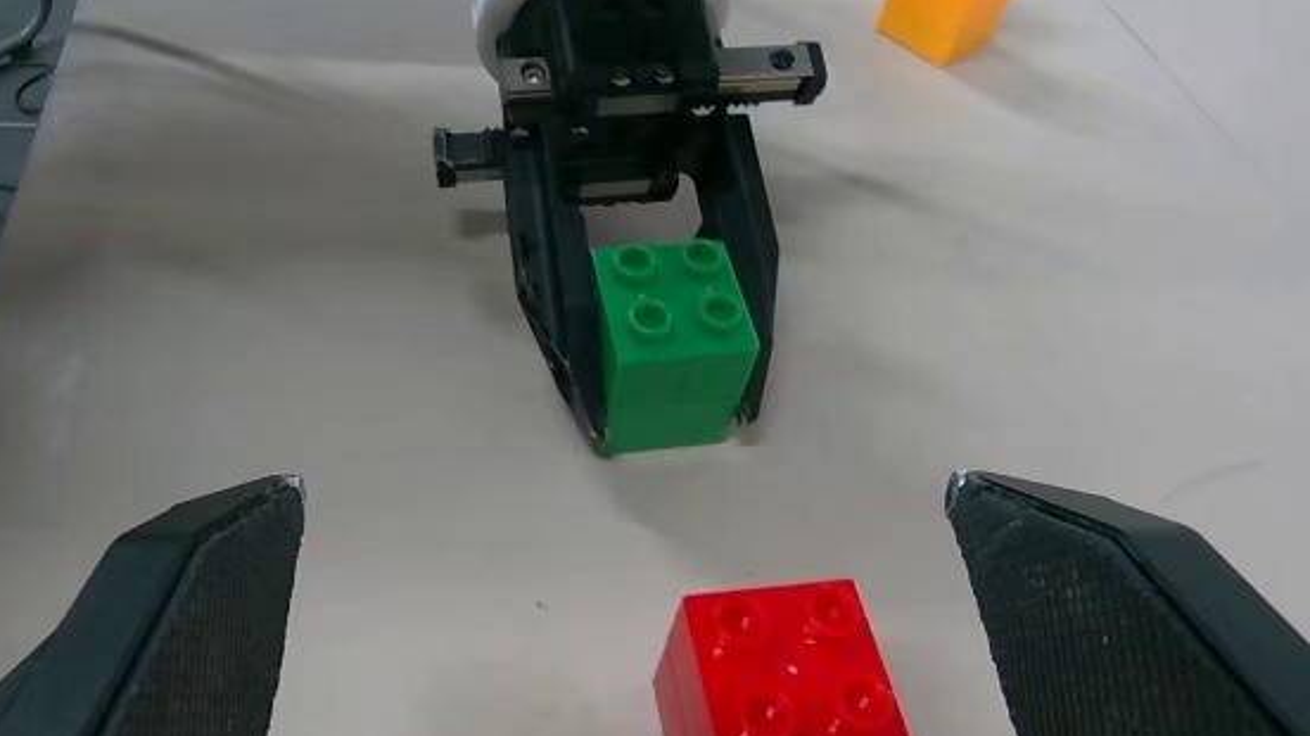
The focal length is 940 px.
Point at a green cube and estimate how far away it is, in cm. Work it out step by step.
Position in the image: (679, 335)
Endpoints: (672, 244), (685, 443)
Apparent span = √((685 - 672)² + (443 - 244)²) = 199 px
Physical span ≈ 4.5 cm
Distance = focal length · physical span / apparent span = 940 · 4.5 / 199 = 21.3 cm
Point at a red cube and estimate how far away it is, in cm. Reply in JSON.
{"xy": [784, 727], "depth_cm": 14.7}
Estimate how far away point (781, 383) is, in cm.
23.2
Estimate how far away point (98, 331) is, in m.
0.234
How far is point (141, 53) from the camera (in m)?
0.303
